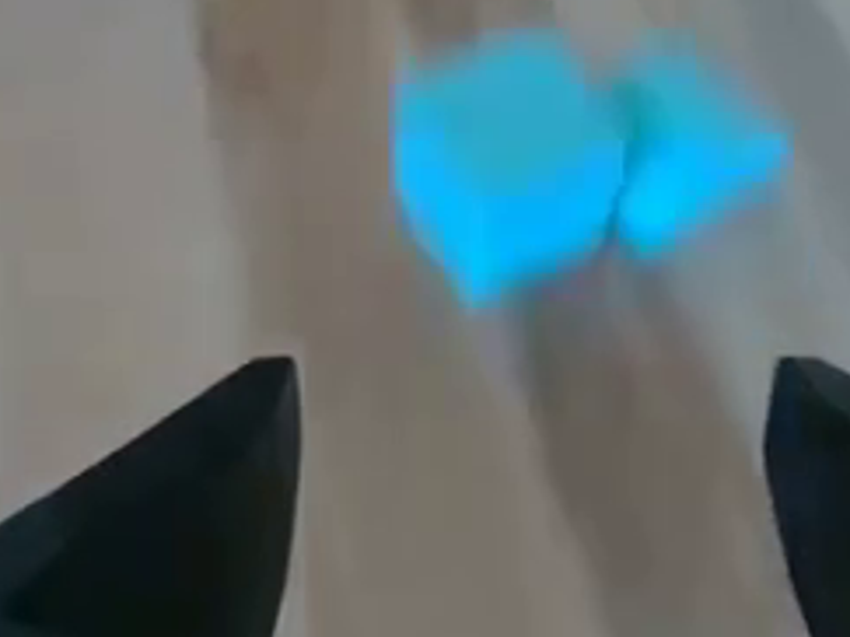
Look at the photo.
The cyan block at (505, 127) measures 0.04 metres across.
